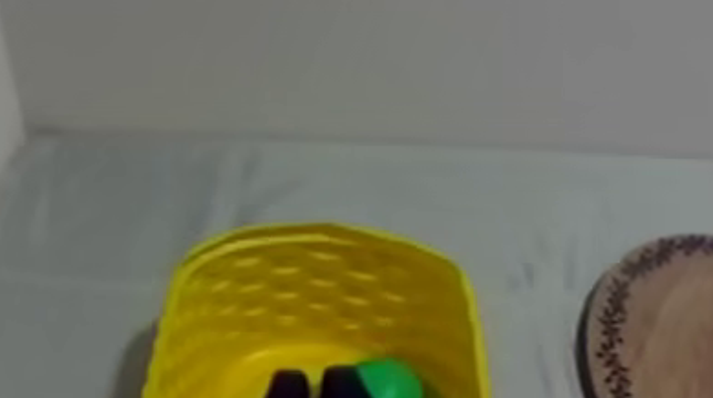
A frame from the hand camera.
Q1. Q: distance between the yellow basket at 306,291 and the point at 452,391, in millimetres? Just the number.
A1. 126

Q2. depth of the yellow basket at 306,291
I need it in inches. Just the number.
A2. 18.9

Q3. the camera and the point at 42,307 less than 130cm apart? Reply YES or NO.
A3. YES

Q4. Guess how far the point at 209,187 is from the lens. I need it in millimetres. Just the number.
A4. 653

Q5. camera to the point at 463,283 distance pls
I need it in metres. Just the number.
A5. 0.420

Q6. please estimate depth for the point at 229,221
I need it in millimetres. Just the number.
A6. 617

